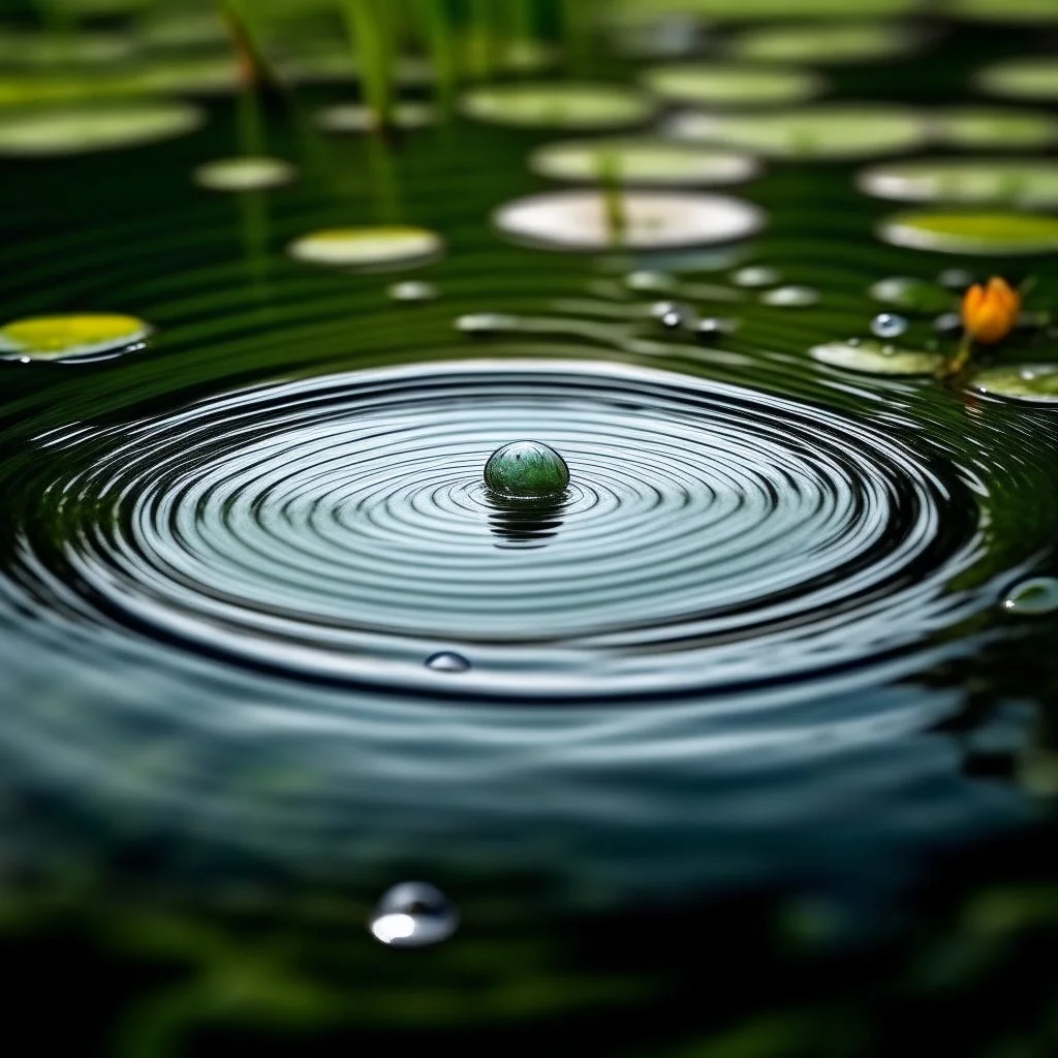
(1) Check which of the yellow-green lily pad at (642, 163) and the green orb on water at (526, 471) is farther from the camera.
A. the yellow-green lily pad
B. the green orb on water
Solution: A. the yellow-green lily pad
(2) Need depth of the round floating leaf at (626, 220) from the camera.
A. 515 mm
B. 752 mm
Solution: B. 752 mm
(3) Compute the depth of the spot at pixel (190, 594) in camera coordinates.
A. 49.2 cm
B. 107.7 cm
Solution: A. 49.2 cm
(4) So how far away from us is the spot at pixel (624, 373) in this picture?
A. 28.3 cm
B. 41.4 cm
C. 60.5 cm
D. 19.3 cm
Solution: C. 60.5 cm
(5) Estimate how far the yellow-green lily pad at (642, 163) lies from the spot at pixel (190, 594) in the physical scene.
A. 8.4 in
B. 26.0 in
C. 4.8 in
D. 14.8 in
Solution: D. 14.8 in
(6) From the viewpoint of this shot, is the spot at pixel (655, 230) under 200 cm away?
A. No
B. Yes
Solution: B. Yes
